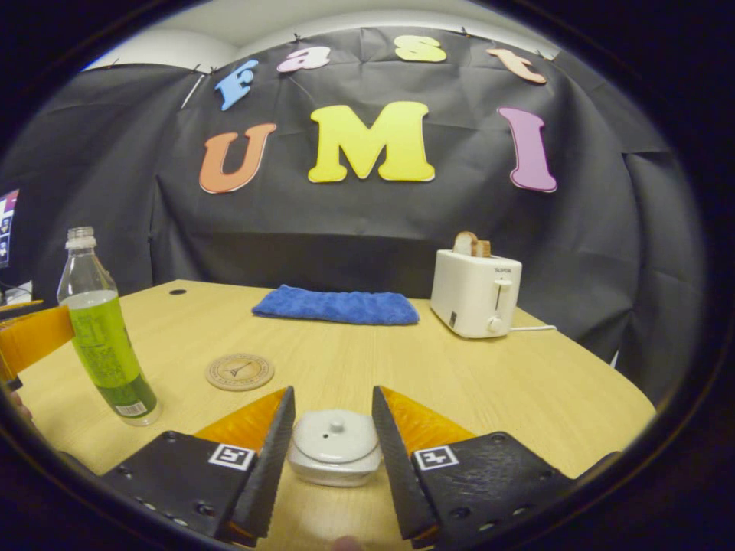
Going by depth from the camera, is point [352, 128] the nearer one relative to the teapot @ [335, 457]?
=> no
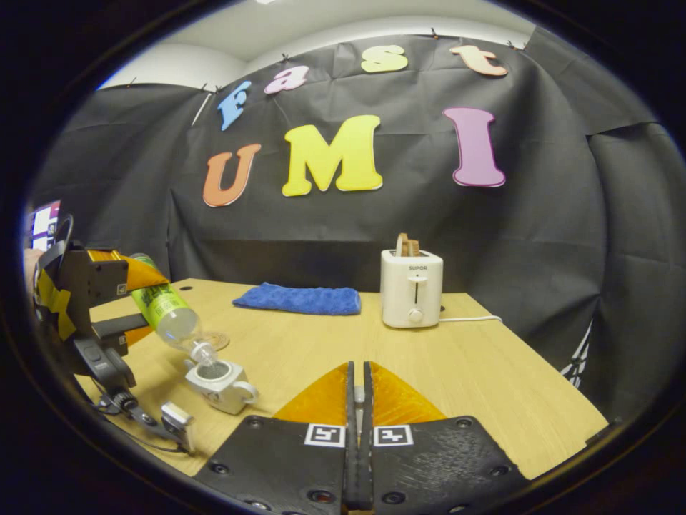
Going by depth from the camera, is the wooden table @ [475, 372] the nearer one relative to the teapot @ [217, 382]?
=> no
